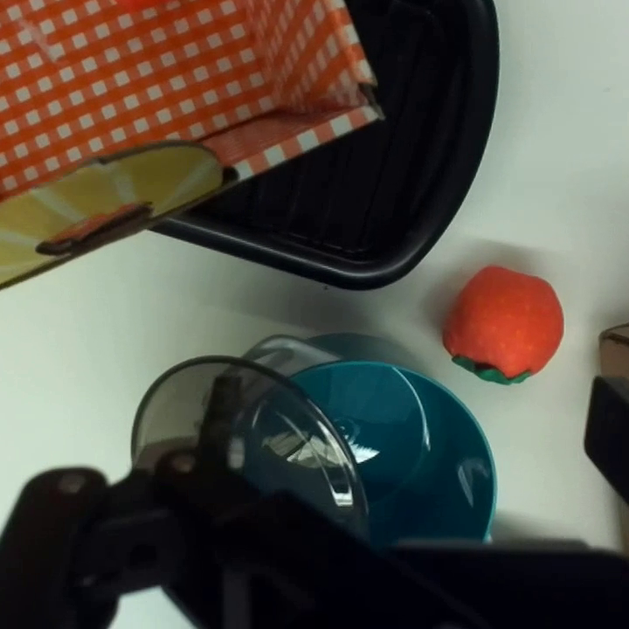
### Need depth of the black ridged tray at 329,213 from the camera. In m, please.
approximately 0.320 m

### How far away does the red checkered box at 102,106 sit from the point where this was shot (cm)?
approximately 27.3 cm

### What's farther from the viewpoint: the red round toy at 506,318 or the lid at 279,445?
the red round toy

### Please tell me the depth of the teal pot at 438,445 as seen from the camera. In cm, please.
approximately 31.6 cm

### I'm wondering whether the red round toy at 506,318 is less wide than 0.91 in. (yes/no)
no

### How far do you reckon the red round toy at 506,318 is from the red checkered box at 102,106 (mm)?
approximately 198 mm

